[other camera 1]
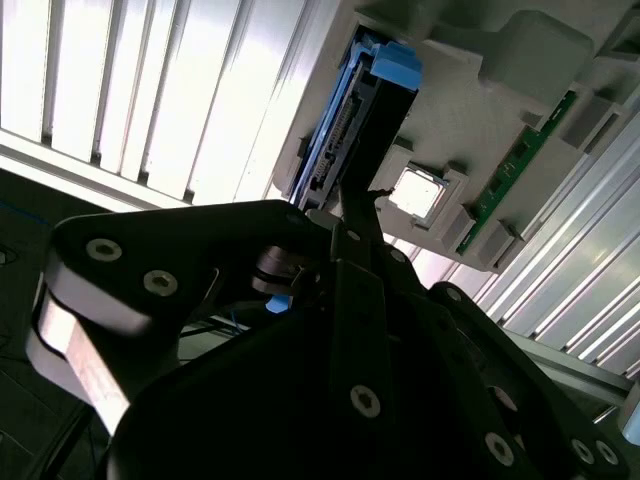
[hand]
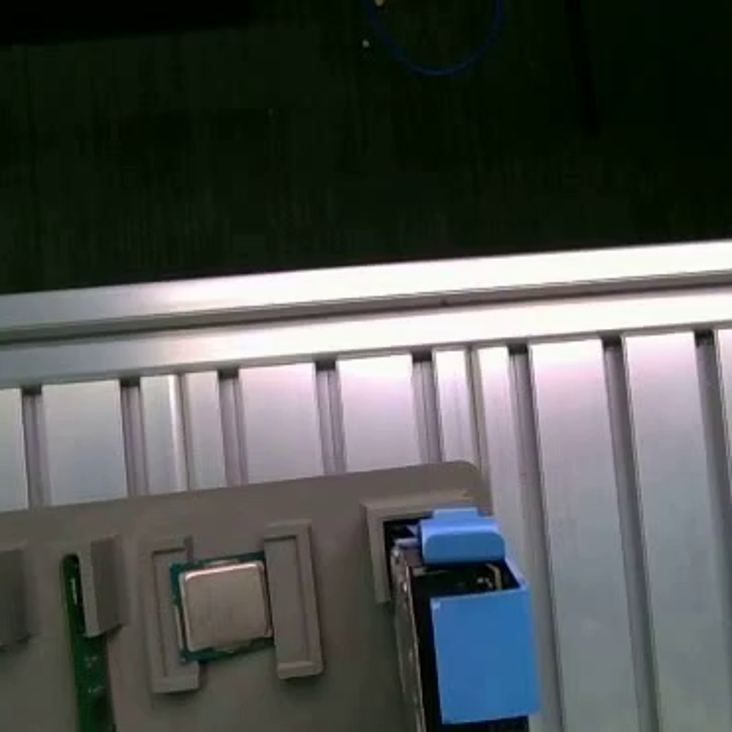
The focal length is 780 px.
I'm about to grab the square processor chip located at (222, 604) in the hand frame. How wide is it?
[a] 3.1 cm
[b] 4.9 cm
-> a
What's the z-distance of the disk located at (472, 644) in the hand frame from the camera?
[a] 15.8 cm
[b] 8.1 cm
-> a
